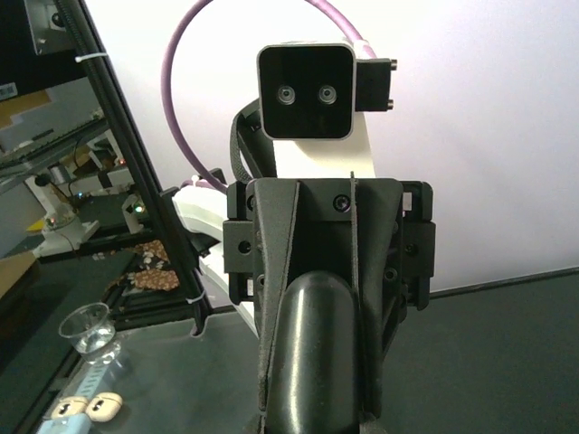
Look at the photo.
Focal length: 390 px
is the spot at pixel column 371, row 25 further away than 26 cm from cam yes
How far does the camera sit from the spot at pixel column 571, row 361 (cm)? around 52.7 cm
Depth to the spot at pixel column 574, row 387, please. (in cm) around 49.4 cm
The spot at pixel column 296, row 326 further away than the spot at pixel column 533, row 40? no
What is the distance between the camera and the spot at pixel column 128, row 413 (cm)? around 63.6 cm
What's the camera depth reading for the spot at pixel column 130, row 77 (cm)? around 60.4 cm
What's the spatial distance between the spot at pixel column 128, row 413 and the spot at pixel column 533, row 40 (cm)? around 84.6 cm
